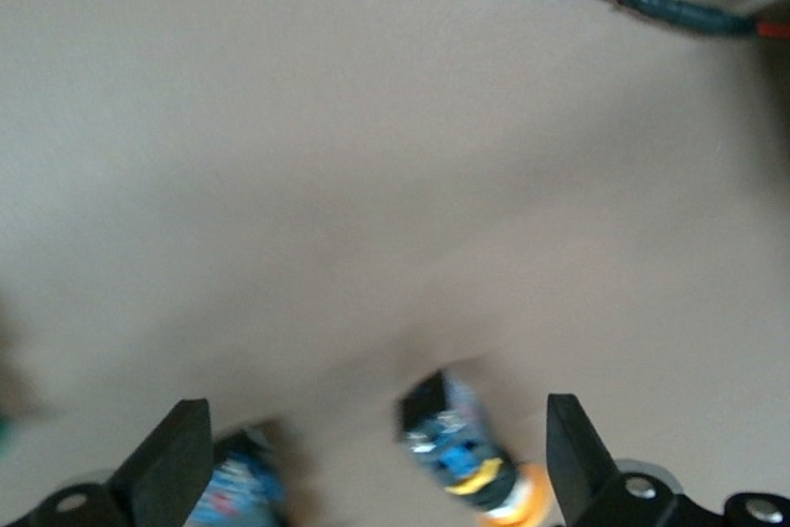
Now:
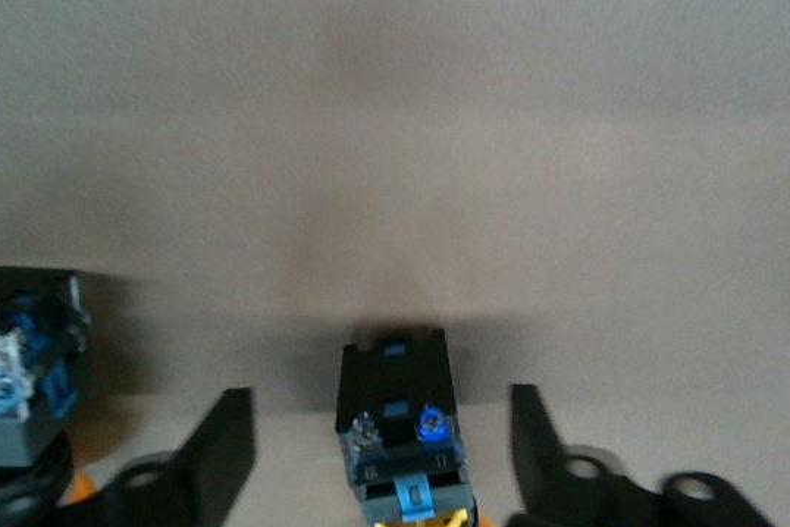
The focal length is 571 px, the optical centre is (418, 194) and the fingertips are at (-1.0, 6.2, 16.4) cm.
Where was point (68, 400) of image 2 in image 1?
[281, 489]
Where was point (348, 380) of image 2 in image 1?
[403, 415]
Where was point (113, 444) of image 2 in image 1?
[309, 508]
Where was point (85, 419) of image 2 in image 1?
[292, 497]
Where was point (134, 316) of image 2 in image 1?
[289, 434]
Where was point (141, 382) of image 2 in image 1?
[310, 469]
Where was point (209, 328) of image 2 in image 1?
[327, 424]
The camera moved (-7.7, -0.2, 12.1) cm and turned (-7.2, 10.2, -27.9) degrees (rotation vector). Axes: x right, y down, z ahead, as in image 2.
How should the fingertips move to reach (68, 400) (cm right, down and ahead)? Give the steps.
In image 1: (281, 489)
Lens distortion: small
With the camera's turn undone = (281, 489) rotated by (7.2, -10.2, 27.9) degrees = (68, 301)
Shift in y = 301 − 400 = -99 px
Pixels from centre = 301 − 194 = 107 px
Depth = (focal length × move down − pixels from centre × move ahead) / shift = (571 × (-0.2) − 107 × 12.1) / (-99) = (-114.2 − 1294.7) / (-99) = -1408.9 / (-99) = 14.2 cm
Right of the camera ≈ -8.9 cm
Down from the camera ≈ 5.1 cm
Offset = (right, down, depth) − fingertips = (-8.9, 5.1, 14.2) − (-1.0, 6.2, 16.4) = (-7.9, -1.1, -2.2) cm
Between the fingers? no
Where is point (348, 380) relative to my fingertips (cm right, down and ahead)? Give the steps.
In image 1: (403, 415)
Lens distortion: small
With the camera's turn undone = (403, 415) rotated by (7.2, -10.2, 27.9) degrees = (220, 288)
Shift in x = 220 − 348 = -128 px
Pixels from centre = 220 − 418 = -198 px
Depth = (focal length × move right − pixels from centre × move ahead) / shift = (571 × (-7.7) − (-198) × 12.1) / (-128) = (-4396.7 − (-2395.8)) / (-128) = -2000.9 / (-128) = 15.6 cm
Right of the camera = (x − centre x) × depth / focal length = (348 − 418) × 15.6 / 571 = -1.9 cm
Down from the camera = (y − centre y) × depth / focal length = (380 − 194) × 15.6 / 571 = 5.1 cm
Offset = (right, down, depth) − fingertips = (-1.9, 5.1, 15.6) − (-1.0, 6.2, 16.4) = (-0.9, -1.1, -0.8) cm
Between the fingers? maybe
